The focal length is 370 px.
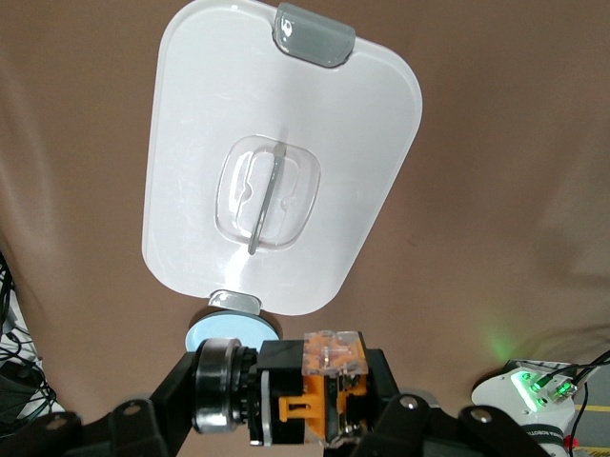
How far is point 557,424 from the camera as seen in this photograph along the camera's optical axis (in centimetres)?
72.6

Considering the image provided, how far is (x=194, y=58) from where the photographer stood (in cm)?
29.9

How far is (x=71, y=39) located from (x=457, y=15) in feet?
1.483

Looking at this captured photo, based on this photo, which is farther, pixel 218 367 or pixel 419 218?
pixel 419 218

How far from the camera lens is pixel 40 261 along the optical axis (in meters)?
0.609

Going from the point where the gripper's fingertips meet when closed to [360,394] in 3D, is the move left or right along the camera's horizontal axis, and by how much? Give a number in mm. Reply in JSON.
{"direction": "right", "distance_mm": 30}

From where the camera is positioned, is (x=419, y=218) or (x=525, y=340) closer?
(x=419, y=218)

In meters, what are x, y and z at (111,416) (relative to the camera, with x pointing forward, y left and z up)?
(0.108, 0.058, -0.055)

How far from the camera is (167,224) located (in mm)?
390

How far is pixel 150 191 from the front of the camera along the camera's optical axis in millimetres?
370

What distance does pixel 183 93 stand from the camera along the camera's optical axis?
31.5 centimetres

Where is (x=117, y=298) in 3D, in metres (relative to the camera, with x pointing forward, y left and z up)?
(0.661, 0.341, -0.124)

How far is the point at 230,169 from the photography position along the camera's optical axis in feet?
1.176

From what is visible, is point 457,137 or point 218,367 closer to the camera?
point 218,367

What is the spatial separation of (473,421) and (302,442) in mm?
60

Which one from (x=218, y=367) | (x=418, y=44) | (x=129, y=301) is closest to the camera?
(x=218, y=367)

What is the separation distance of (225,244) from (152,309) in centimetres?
35.9

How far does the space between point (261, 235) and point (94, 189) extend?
0.301m

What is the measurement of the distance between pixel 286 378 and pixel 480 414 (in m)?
0.062

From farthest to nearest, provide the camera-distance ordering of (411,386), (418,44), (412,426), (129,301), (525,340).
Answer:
(411,386)
(525,340)
(129,301)
(418,44)
(412,426)

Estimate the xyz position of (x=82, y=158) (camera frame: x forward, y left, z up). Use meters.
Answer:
(0.509, 0.313, 0.100)

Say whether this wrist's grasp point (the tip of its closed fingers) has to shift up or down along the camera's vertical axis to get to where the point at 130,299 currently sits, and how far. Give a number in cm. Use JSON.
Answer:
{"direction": "down", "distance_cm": 6.6}

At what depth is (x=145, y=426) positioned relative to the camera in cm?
10.2

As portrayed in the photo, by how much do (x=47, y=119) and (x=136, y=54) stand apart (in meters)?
0.156

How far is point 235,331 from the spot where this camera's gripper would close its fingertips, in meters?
0.567

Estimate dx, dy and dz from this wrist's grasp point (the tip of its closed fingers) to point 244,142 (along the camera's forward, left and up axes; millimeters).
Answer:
(179, 47, 141)

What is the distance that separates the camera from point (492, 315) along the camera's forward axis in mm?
704
